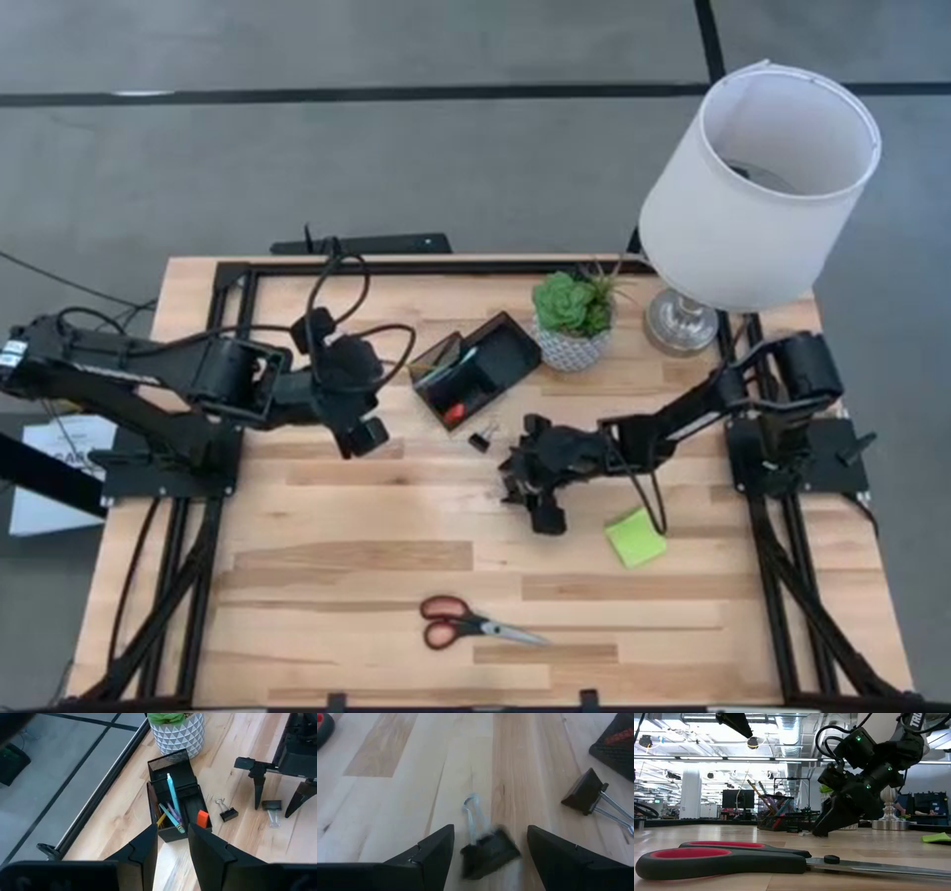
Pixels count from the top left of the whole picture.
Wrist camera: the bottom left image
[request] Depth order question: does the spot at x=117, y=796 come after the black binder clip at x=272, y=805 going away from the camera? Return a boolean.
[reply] true
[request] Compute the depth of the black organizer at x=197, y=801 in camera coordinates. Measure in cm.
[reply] about 37.6 cm
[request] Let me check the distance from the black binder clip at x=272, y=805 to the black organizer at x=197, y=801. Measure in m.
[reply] about 0.153 m
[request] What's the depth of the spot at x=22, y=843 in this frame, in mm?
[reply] about 1658 mm
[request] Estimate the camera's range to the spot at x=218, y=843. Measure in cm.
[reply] about 7.4 cm
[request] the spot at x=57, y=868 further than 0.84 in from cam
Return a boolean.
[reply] true
